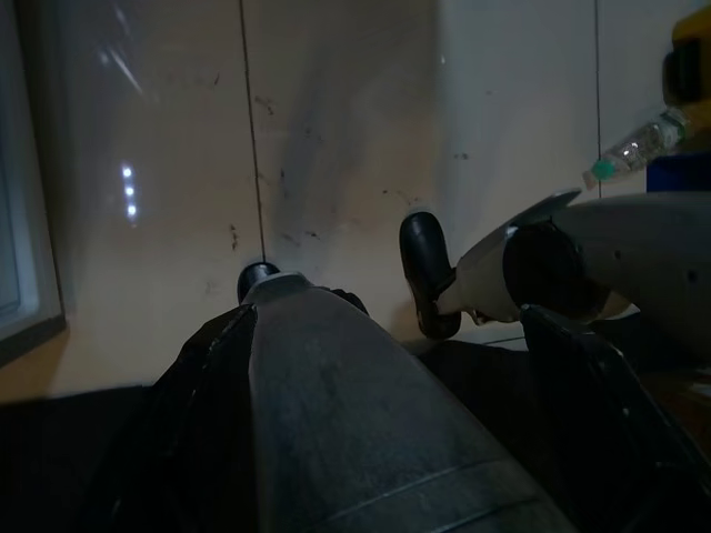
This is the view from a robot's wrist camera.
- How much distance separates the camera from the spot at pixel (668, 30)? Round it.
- around 0.75 m
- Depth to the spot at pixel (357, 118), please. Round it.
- around 0.62 m
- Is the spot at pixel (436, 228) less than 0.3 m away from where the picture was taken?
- no
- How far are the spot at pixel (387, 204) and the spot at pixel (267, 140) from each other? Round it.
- around 0.19 m
